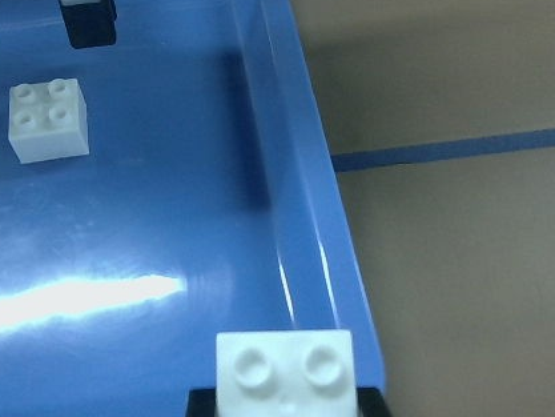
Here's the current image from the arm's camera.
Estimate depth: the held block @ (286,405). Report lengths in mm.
about 138 mm
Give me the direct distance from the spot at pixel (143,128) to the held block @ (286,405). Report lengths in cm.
about 19.4 cm
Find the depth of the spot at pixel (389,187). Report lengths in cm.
about 28.7 cm
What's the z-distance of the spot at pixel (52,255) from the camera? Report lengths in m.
about 0.263 m
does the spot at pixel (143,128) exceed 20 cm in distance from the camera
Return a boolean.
true
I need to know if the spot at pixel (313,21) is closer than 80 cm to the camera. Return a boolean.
true
